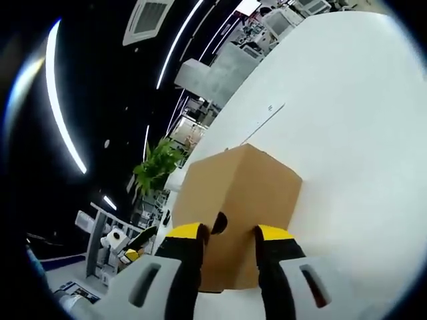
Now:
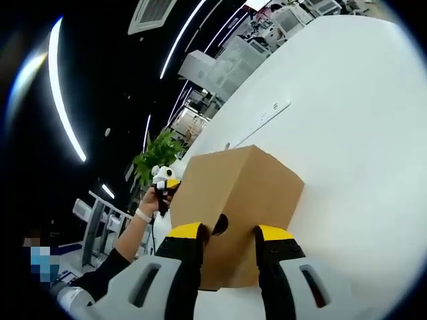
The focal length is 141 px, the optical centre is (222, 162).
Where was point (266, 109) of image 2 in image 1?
[261, 112]
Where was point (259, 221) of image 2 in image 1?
[259, 220]
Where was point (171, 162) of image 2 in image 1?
[171, 170]
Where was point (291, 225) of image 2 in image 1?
[291, 224]
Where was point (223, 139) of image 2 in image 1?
[221, 145]
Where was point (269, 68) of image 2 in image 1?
[262, 71]
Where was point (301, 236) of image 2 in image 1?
[301, 235]
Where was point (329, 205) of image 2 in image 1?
[330, 199]
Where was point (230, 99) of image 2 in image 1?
[226, 105]
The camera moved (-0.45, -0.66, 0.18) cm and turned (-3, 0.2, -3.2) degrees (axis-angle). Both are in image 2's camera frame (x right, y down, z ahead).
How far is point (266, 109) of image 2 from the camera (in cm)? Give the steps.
In image 1: (261, 112)
Lens distortion: too large to triangulate
Depth by eye: about 35.1 cm
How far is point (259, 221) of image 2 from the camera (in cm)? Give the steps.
In image 1: (259, 220)
Lens distortion: too large to triangulate
Depth by eye: about 12.0 cm
